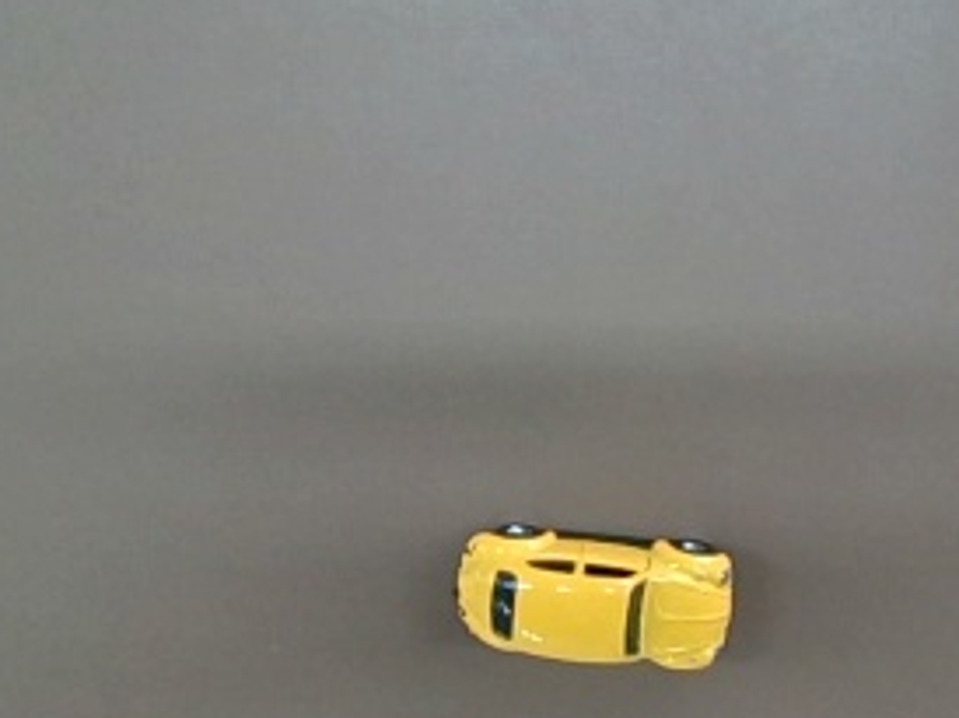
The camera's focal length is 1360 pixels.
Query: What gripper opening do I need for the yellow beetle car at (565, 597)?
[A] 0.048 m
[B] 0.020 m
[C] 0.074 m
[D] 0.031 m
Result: A
